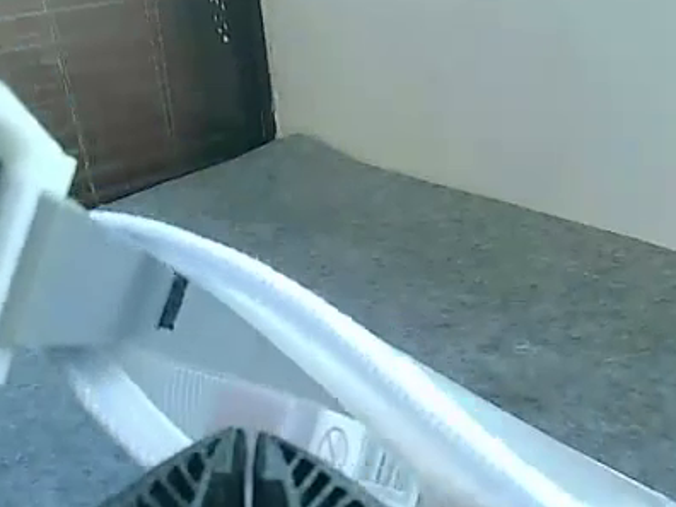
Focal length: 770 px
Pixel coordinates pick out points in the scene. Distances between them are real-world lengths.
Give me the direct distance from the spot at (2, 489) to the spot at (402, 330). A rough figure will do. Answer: About 0.22 m.
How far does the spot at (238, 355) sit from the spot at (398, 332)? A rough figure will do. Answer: About 0.27 m.
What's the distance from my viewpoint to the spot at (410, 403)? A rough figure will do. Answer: About 0.15 m.
